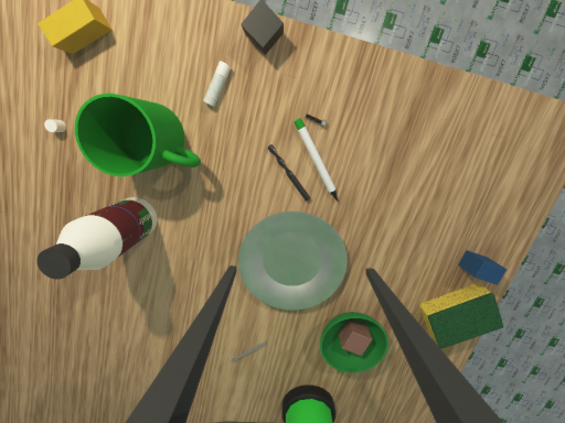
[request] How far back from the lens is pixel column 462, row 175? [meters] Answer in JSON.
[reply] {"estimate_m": 0.368}
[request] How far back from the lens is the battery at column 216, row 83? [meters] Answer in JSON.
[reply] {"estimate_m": 0.328}
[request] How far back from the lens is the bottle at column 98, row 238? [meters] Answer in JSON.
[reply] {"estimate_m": 0.281}
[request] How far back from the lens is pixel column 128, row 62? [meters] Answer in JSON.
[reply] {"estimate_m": 0.336}
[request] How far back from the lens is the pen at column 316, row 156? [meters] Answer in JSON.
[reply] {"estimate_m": 0.354}
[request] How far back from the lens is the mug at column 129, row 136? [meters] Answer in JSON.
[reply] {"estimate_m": 0.356}
